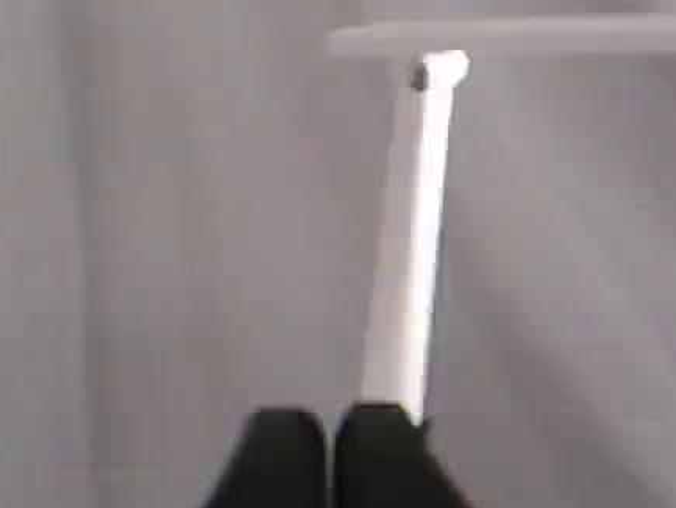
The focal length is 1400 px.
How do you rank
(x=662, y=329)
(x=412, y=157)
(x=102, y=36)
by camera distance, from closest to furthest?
(x=412, y=157) < (x=102, y=36) < (x=662, y=329)

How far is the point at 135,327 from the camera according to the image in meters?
1.535

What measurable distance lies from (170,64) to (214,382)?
35.5cm

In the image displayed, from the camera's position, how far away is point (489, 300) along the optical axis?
161.6 cm

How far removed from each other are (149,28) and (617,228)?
23.63 inches

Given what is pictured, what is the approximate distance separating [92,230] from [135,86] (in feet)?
0.531

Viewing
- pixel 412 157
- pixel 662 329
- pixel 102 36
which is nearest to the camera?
pixel 412 157

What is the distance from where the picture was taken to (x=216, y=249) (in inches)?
59.75

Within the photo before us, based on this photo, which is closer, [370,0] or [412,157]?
[412,157]

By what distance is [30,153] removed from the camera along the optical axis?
1.473 meters

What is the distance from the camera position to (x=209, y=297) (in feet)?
5.028

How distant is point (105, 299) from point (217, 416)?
0.184 metres

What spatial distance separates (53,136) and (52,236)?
4.29 inches

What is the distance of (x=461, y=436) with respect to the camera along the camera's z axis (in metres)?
1.625

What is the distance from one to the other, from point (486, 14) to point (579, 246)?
30.1cm

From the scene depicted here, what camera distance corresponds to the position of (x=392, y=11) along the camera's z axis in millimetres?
1488

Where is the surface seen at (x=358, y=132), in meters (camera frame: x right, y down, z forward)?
(0.022, -0.131, 1.508)

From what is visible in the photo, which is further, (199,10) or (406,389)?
(199,10)

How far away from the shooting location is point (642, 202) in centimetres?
166.6

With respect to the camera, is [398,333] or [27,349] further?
[27,349]

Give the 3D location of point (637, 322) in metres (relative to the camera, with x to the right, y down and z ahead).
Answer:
(0.353, 0.080, 1.676)

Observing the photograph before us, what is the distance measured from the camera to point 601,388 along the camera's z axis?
1669 mm

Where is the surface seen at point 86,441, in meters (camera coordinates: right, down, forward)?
(-0.279, 0.207, 1.570)
